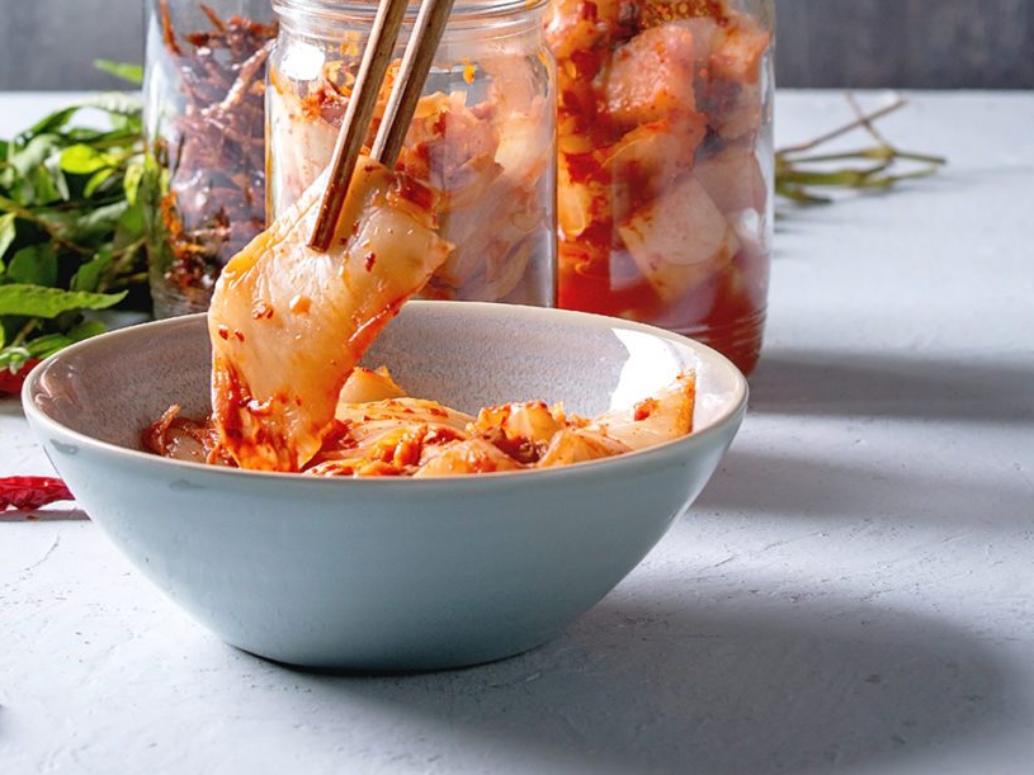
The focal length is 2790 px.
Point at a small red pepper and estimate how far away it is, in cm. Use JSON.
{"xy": [8, 496], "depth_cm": 71.9}
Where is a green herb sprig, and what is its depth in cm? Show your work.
Location: (851, 165)
Opposite edges: (774, 176), (942, 157)
Apparent size = sqrt((942 - 774)**2 + (176 - 157)**2) = 169 px
Real size ~ 6.3 cm
Distance from the camera = focal length * real size / apparent size = 2790 * 6.3 / 169 = 104.0 cm
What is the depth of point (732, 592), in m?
0.67
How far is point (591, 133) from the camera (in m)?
0.78
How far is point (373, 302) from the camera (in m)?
0.66
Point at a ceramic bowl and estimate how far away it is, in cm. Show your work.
Location: (388, 525)
Opposite edges: (81, 500), (706, 480)
Apparent size = sqrt((706 - 81)**2 + (500 - 480)**2) = 625 px
Real size ~ 13.5 cm
Distance from the camera = focal length * real size / apparent size = 2790 * 13.5 / 625 = 60.3 cm
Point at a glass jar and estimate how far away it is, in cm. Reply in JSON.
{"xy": [660, 104], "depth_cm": 77.0}
